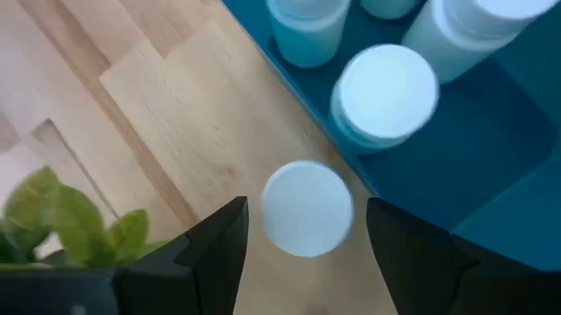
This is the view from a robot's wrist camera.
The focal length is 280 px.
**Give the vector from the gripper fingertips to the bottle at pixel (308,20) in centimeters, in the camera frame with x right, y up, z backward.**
(0.1, 8.0, -1.3)

